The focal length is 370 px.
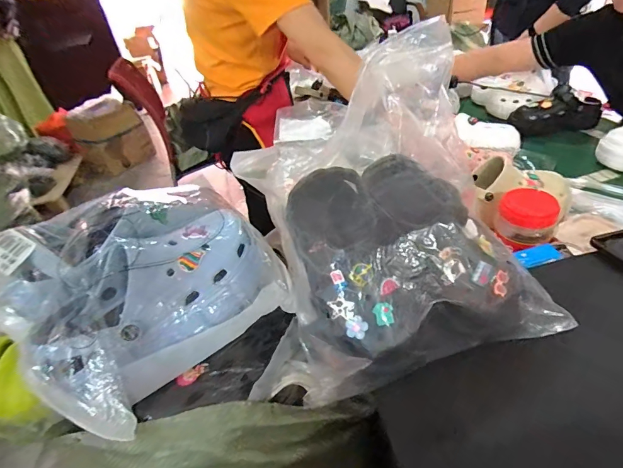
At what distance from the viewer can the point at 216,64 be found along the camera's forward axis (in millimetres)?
869

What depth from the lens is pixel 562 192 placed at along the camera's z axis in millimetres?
660

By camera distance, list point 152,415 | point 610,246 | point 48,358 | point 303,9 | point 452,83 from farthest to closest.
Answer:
1. point 452,83
2. point 303,9
3. point 610,246
4. point 152,415
5. point 48,358

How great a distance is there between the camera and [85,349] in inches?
13.48

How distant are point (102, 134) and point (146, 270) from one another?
2.19 metres

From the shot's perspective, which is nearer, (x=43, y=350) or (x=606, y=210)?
(x=43, y=350)

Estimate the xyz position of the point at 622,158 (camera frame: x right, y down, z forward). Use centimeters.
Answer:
(71.5, -17.3, 80.6)

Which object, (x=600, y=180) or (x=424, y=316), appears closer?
(x=424, y=316)

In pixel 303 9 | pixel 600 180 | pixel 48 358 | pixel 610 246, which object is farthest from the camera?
pixel 600 180

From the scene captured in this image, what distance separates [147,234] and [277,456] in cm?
28.2

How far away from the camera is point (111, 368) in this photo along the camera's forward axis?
0.35m

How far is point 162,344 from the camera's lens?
1.247ft

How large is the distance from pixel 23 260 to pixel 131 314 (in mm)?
129

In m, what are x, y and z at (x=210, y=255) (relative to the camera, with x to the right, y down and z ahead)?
(-0.113, 0.023, 0.415)

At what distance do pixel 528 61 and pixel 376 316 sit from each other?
3.603 feet

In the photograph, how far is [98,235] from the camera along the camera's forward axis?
389 mm

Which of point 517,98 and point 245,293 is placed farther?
point 517,98

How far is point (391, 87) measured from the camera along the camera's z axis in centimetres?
49.4

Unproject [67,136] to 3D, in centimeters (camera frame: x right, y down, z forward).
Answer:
(-132.3, -53.0, 204.8)

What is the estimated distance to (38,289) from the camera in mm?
378

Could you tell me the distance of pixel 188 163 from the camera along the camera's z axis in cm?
155.8

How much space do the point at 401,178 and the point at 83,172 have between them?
219.2 cm

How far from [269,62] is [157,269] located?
25.33 inches
